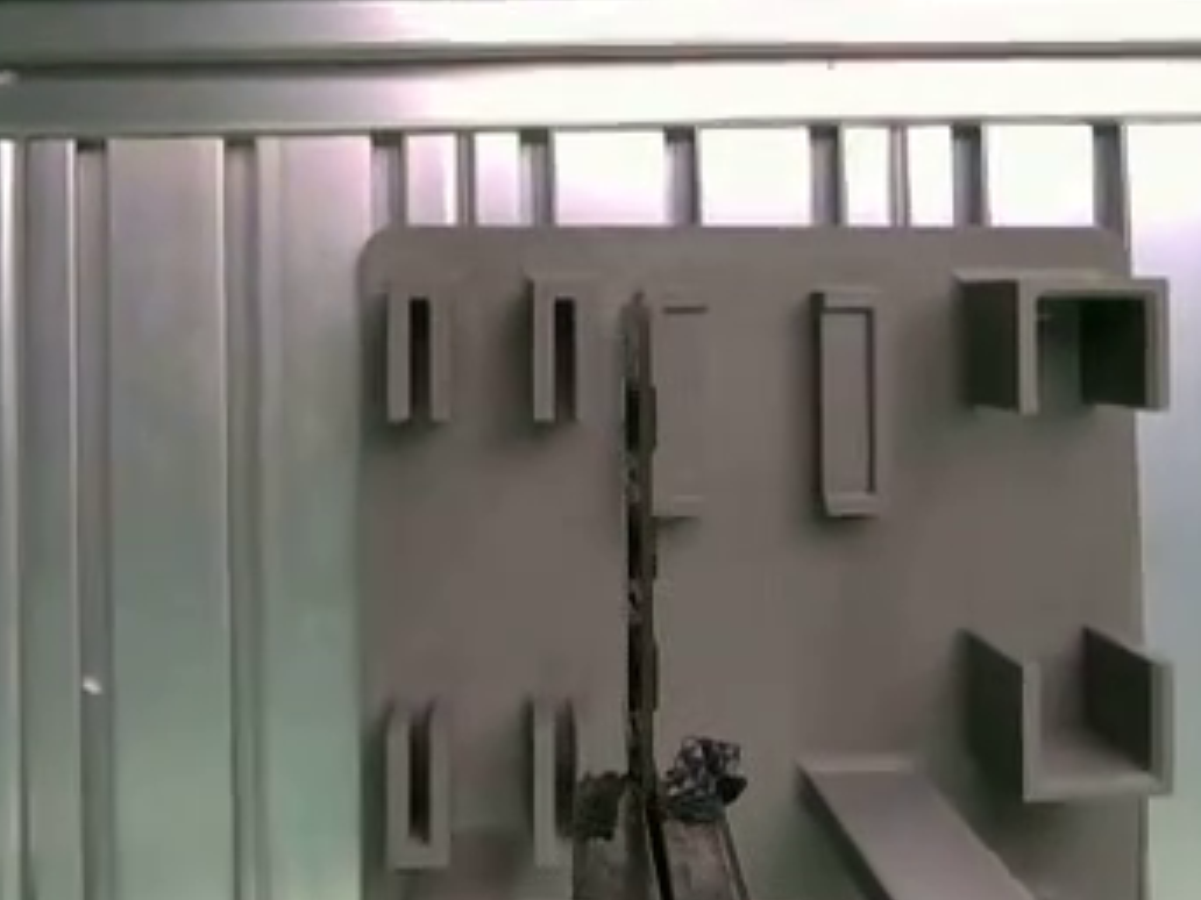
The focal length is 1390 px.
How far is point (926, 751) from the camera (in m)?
0.368
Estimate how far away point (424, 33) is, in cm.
37.3
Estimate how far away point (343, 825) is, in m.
0.366
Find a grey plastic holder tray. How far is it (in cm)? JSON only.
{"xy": [899, 605], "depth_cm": 36.8}
